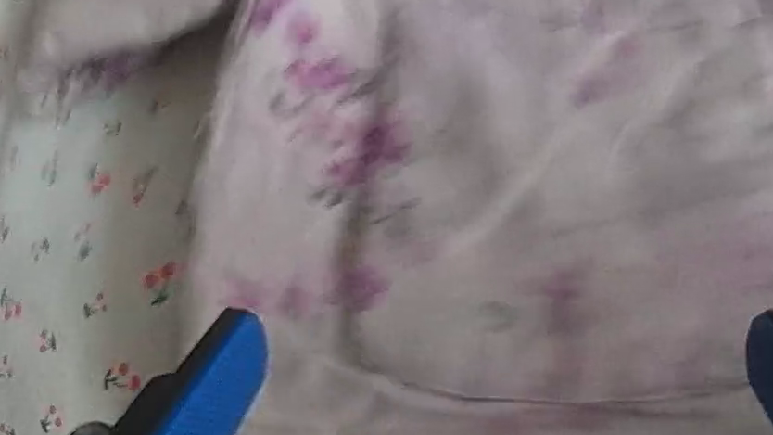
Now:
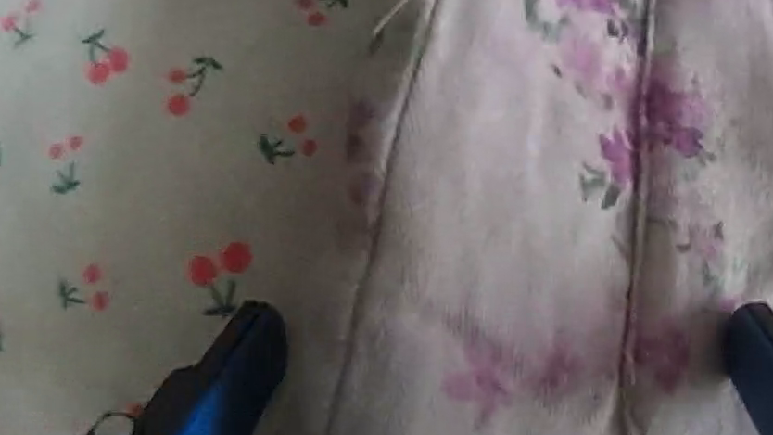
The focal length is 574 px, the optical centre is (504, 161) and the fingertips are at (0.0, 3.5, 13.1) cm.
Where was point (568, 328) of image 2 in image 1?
[300, 274]
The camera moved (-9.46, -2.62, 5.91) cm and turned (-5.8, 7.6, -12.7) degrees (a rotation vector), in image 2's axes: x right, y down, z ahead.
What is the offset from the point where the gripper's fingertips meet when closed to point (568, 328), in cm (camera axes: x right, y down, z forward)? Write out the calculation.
Match in image 1: (300, 274)
Lens distortion: small
With the camera's turn undone = (300, 274) rotated by (5.8, -7.6, 12.7) degrees = (198, 162)
Parallax in x = 198 - 568 = -370 px
Pixels from centre = 198 - 504 = -306 px
Depth = (focal length × move right - pixels from centre × move ahead) / parallax = (574 × (-9.46) - (-306) × 5.91) / (-370) = (-5430.04 - (-1808.46)) / (-370) = -3621.58 / (-370) = 9.8 cm
Right of the camera = (x - centre x) × depth / focal length = (568 - 504) × 9.8 / 574 = 1.1 cm
Down from the camera = (y - centre y) × depth / focal length = (328 - 161) × 9.8 / 574 = 2.9 cm
Offset = (right, down, depth) - fingertips = (1.1, 2.9, 9.8) - (0.0, 3.5, 13.1) = (1.1, -0.6, -3.3) cm
Between the fingers? maybe
